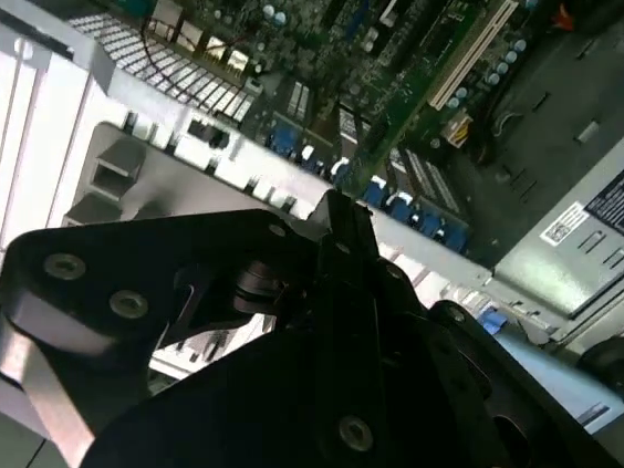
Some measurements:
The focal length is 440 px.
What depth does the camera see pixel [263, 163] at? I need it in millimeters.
The depth is 220 millimeters.
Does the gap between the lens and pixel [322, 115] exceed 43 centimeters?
No.
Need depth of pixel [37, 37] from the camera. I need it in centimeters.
21.0 centimeters from the camera.
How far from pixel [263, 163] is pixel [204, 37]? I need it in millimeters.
Approximately 149 millimeters.
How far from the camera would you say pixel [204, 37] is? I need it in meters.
Estimated at 0.312 meters.
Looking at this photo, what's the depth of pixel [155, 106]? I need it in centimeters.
Its depth is about 20.8 centimeters.
